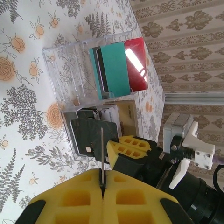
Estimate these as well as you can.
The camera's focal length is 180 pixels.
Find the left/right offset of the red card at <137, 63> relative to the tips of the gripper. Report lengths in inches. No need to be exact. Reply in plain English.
Lining my fingers up with the red card at <137, 63> takes a sideways move of 2 in to the right.

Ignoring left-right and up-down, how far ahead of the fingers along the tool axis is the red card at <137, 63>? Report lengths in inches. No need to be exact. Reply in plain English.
Moving straight along its axis, the tool tip reaches the level of the red card at <137, 63> after 9 in.

